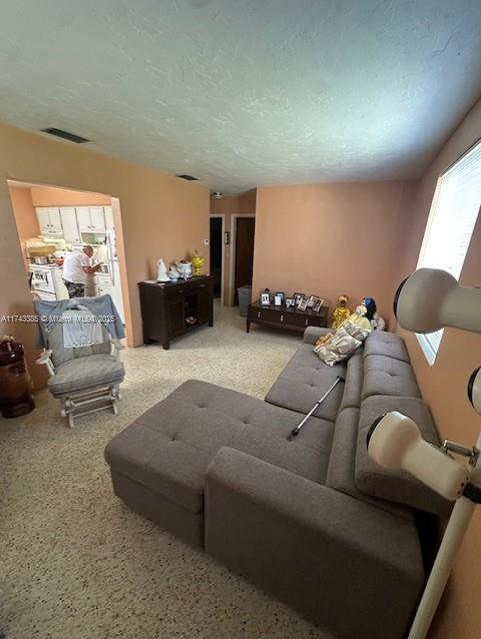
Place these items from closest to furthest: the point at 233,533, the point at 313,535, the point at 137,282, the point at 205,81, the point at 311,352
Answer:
the point at 313,535
the point at 233,533
the point at 205,81
the point at 311,352
the point at 137,282

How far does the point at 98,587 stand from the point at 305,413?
1.37m

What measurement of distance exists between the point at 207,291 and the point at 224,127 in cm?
263

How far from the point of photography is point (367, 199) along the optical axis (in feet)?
12.4

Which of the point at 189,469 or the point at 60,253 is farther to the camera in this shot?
the point at 60,253

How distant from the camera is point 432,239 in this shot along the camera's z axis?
2465 millimetres

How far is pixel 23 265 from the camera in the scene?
2424 millimetres

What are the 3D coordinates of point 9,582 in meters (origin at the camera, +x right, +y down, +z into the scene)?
(-1.06, 1.21, 1.26)

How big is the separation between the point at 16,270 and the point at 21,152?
97cm

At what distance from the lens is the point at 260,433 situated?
160 centimetres

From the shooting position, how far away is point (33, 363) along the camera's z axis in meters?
2.63

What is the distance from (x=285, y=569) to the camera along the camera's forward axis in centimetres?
109

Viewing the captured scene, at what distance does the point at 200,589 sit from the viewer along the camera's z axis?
1.25 metres

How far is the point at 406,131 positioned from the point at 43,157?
297 cm

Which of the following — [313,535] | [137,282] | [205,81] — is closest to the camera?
[313,535]

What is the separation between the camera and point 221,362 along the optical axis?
11.2 ft

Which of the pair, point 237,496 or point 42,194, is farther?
point 42,194

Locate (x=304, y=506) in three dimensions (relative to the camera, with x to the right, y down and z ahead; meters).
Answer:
(0.24, 0.70, 1.02)

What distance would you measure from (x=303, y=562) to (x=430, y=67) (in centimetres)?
216

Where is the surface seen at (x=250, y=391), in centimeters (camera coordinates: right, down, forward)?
(10, 73, 278)

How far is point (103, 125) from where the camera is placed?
6.75 ft

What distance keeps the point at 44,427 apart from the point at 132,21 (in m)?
2.60

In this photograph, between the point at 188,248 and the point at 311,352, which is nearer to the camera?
the point at 311,352
